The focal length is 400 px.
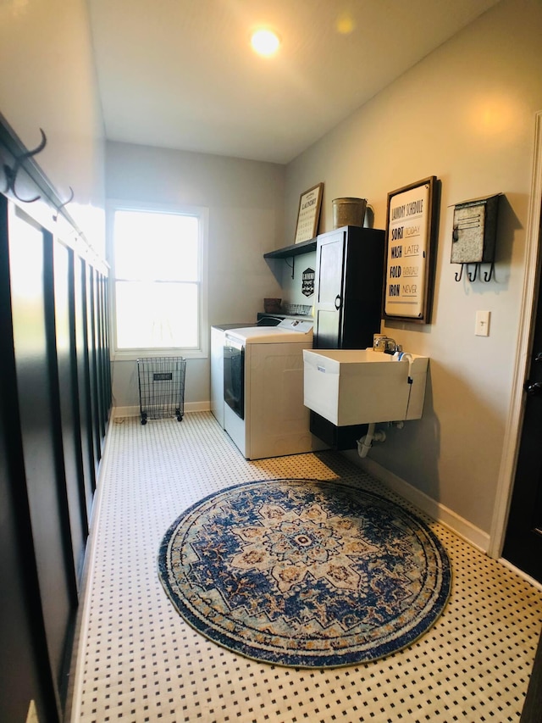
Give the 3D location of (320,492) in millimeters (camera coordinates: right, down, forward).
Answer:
(324, 860, 2600)

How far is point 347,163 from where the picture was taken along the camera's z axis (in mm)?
3156

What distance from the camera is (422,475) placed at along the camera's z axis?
2463 millimetres

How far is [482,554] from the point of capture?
203 cm

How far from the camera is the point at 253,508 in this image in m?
2.40

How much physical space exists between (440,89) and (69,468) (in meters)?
2.65

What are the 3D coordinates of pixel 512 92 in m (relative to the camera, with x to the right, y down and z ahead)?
(1.11, -1.24, 1.83)

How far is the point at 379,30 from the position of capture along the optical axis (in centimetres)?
215

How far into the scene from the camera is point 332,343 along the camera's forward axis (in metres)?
2.88

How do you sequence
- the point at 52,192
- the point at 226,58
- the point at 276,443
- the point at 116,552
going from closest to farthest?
the point at 52,192, the point at 116,552, the point at 226,58, the point at 276,443

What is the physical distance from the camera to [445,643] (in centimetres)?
149

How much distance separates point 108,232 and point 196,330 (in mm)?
1281

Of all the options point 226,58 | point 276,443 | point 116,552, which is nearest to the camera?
point 116,552

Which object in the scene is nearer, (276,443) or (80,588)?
(80,588)

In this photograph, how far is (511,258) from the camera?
6.12 feet

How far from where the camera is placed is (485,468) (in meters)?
2.04

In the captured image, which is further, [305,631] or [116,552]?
[116,552]

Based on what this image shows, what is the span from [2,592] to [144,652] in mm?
945

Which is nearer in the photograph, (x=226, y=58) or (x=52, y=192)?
(x=52, y=192)

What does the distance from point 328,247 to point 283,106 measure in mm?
1188

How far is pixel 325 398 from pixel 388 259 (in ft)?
3.45

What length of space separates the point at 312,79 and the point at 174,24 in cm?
94

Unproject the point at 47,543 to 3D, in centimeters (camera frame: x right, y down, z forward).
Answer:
(-59, 48, 105)
